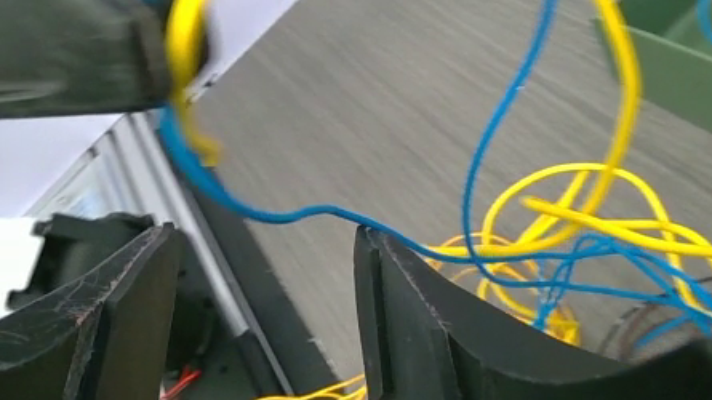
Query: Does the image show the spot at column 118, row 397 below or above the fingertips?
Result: below
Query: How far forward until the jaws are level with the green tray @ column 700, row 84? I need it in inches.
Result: 5.9
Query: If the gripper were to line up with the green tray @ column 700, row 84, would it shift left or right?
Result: right
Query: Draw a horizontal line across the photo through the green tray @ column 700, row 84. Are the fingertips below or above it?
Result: below
